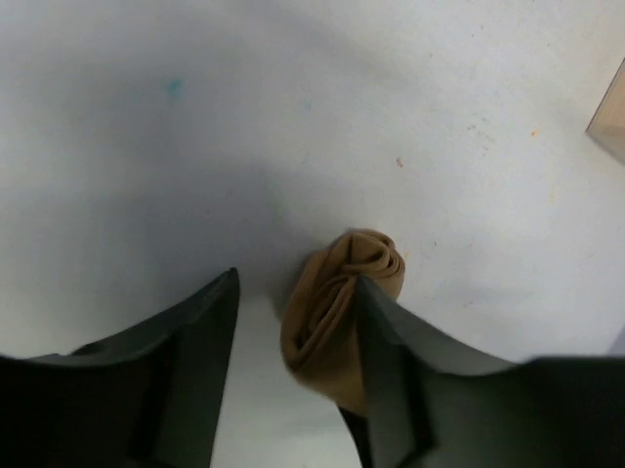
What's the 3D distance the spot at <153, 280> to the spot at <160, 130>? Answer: My estimate is 5.3 cm.
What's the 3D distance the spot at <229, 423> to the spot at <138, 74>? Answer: My estimate is 16.3 cm.
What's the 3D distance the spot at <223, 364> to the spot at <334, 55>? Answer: My estimate is 11.6 cm.
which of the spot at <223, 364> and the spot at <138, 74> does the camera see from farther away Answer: Looks like the spot at <223, 364>.
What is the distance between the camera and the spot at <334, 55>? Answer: The camera is 13.7 cm from the spot at <334, 55>.
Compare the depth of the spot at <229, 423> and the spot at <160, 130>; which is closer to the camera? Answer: the spot at <160, 130>
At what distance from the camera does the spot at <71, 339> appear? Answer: Looks like 12.9 cm.
